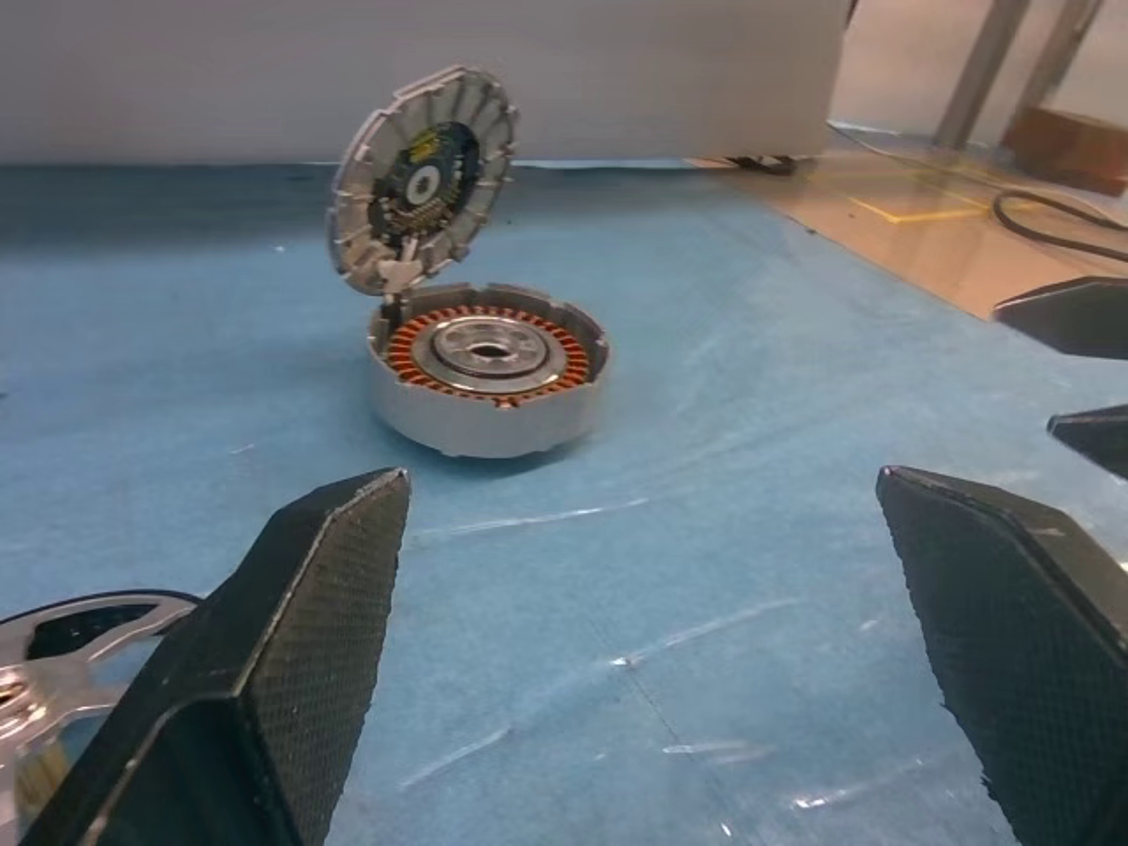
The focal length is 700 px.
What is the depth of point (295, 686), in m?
0.07
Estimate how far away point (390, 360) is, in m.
0.26
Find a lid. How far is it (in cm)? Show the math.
Position in the image: (420, 175)
Opposite edges: (369, 293), (468, 69)
Span in pixels = sqrt((468 - 369)^2 + (293 - 69)^2) = 245 px
Actual span: about 9.1 cm
Depth = focal length * actual span / span in pixels = 700 * 9.1 / 245 = 26.0 cm
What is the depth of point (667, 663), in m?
0.20
